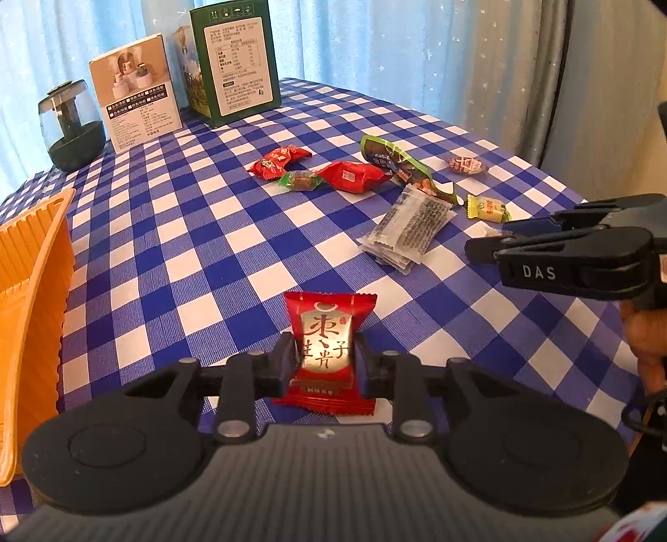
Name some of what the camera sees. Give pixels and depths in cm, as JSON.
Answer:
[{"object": "blue-and-white checked tablecloth", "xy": [175, 234], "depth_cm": 25.7}, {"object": "heavier grey drape", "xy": [555, 84], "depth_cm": 75.8}]

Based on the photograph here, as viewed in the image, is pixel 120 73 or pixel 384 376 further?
pixel 120 73

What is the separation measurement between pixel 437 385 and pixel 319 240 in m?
0.168

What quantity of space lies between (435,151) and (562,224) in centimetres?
20.2

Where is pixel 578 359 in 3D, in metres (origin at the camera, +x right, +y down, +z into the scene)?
(0.167, 0.063, 0.147)

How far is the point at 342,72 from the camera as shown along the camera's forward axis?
0.752 metres

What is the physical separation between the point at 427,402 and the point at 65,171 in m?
0.658

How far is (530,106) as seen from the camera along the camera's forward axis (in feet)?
2.854

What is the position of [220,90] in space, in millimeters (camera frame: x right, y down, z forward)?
(-159, -264, 402)

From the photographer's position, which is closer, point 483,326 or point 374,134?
point 483,326

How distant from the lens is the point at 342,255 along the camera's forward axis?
22.8 cm

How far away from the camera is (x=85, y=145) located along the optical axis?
40.6 cm

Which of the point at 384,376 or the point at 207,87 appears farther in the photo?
the point at 207,87

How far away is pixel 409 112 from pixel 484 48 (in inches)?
29.64

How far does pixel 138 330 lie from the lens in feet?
0.613

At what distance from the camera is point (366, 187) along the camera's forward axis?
26.5 cm

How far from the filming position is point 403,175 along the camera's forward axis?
272 millimetres

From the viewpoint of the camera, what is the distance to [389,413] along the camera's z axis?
0.459ft
